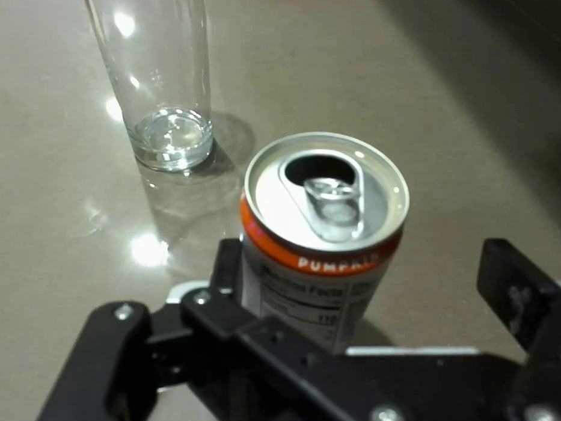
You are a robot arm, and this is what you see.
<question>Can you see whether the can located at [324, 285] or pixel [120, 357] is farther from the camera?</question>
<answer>When the can located at [324, 285] and pixel [120, 357] are compared by camera distance, the farther is the can located at [324, 285].</answer>
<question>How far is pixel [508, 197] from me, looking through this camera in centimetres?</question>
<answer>Pixel [508, 197] lies at roughly 33.1 cm from the camera.</answer>
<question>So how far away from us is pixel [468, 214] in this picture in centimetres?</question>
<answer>Pixel [468, 214] sits 31.9 cm from the camera.</answer>
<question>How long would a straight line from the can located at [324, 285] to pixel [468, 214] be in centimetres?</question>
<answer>Straight-line distance, the can located at [324, 285] to pixel [468, 214]: 20.9 cm.</answer>
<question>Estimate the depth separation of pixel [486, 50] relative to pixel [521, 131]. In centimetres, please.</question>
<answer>With pixel [521, 131] set to zero depth, pixel [486, 50] sits at 9.2 cm.</answer>
